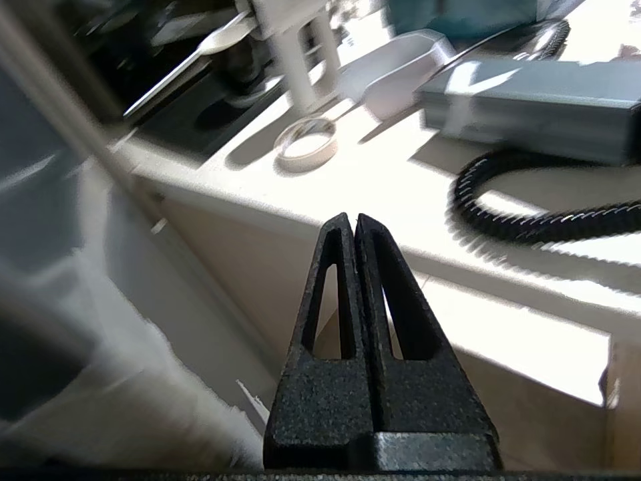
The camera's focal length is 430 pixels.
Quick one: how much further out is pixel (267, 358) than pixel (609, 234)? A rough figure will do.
around 71 centimetres

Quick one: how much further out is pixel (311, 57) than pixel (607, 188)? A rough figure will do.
around 23 centimetres

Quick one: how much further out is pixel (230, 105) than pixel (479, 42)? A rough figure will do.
around 13 centimetres

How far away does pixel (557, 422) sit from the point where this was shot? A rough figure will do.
around 104 centimetres

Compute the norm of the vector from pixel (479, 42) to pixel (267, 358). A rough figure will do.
around 79 centimetres

